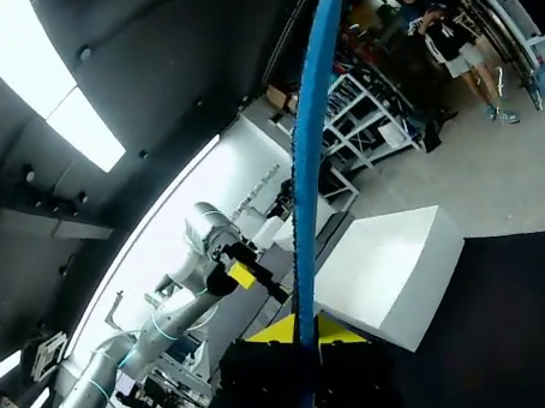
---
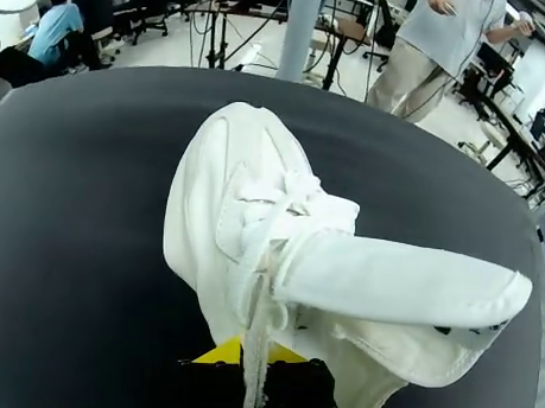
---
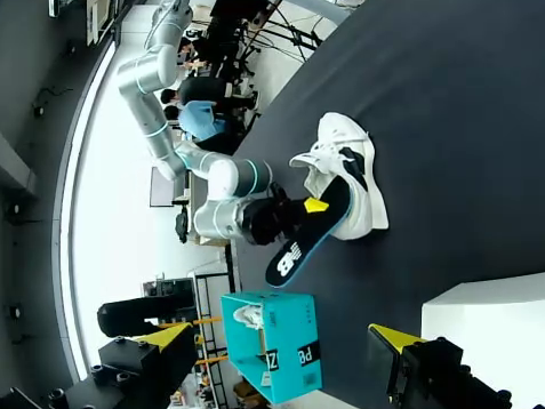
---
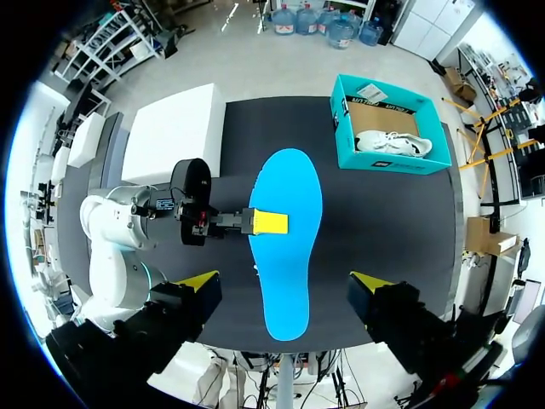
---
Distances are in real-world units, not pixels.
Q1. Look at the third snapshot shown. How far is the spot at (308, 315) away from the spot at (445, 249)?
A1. 1.3 ft

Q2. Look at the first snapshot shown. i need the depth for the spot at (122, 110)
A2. 9.4 ft

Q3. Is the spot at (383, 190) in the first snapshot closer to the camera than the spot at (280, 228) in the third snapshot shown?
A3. no

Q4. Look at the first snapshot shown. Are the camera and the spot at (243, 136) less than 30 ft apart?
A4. yes

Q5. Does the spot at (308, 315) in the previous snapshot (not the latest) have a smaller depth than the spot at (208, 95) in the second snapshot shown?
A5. no

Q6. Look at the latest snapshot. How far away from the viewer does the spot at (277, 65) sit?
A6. 4.7 ft

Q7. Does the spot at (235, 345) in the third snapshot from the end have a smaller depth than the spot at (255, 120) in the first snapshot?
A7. yes

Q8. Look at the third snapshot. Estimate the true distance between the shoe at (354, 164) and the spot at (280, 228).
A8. 0.6 ft

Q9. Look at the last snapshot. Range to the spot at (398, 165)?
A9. 1.6 ft

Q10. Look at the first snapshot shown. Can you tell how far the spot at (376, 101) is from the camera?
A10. 9.4 ft

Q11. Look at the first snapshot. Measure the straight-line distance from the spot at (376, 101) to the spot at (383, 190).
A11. 3.9 ft

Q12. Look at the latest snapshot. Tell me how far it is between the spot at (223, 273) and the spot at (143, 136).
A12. 1.9 ft

